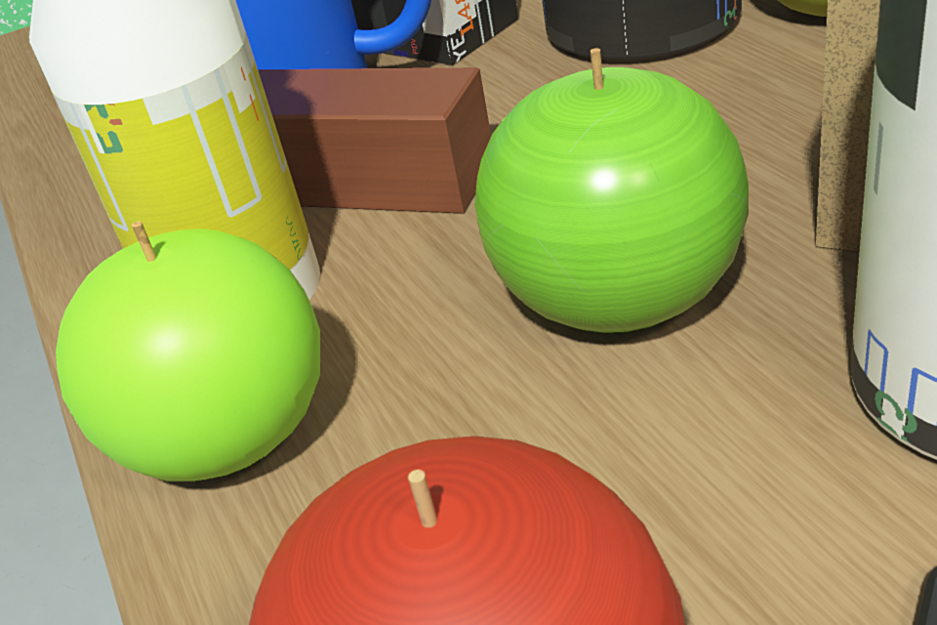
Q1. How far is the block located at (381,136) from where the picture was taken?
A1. 34.7 cm.

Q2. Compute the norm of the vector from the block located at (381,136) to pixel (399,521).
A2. 21.0 cm.

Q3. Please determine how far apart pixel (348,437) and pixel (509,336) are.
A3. 5.6 cm.

